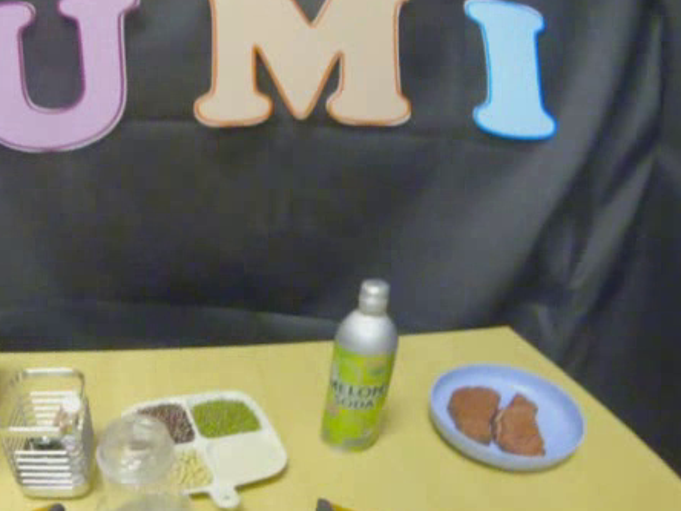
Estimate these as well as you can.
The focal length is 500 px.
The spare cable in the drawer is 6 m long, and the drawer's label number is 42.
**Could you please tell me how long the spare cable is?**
The spare cable is 6 m long.

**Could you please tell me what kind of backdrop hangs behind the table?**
A dark cloth hangs behind the table, with large colourful letters on it.

**Tell me the distance from the viewpoint to the green soda bottle at pixel (361, 369).**
42.7 cm

**How far from the green soda bottle at pixel (361, 369) is the surface at (471, 470)?**
17.5 cm

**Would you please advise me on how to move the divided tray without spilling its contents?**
Keep it level and move slowly.

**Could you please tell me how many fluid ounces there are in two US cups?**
There are 16 US fluid ounces in two US cups.

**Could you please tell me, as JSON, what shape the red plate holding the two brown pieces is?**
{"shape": "round", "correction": "The plate holding the two brown pieces is blue, not red."}

